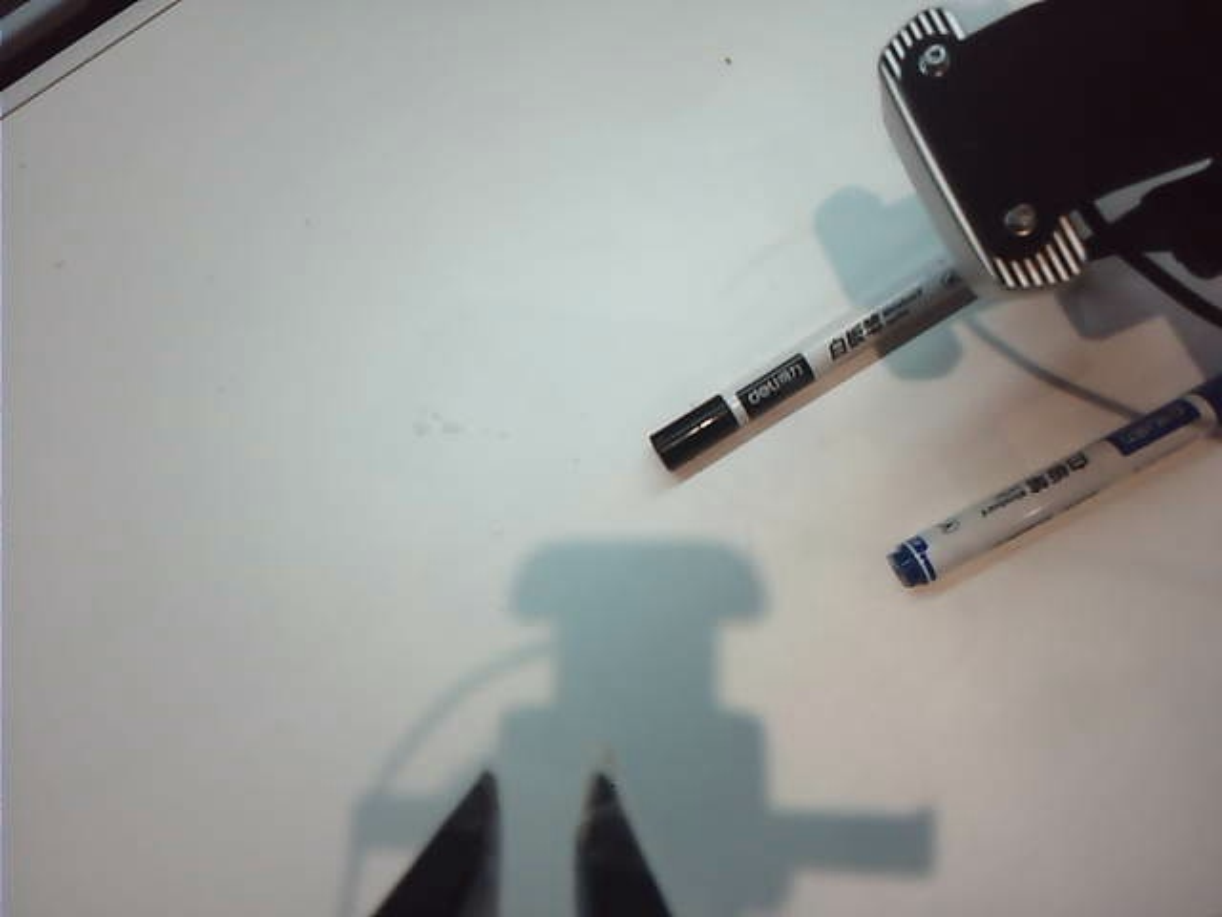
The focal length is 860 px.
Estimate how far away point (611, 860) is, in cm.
8.8
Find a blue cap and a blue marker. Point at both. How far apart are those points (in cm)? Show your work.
Blue cap: at (905, 564), depth: about 29.5 cm
Blue marker: at (1186, 421), depth: about 28.7 cm
Difference across the image: about 10.2 cm
Depth difference = 29.5 - 28.7 = 0.8 cm
Distance = sqrt(difference across the image^2 + depth difference^2) = sqrt(10.2^2 + 0.8^2) = 10.2 cm
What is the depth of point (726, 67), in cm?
36.6
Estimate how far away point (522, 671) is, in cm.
32.4
